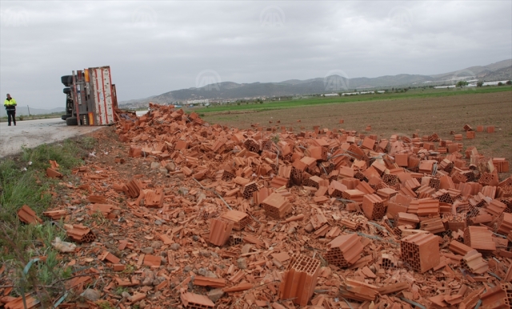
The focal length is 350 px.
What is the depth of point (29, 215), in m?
4.566
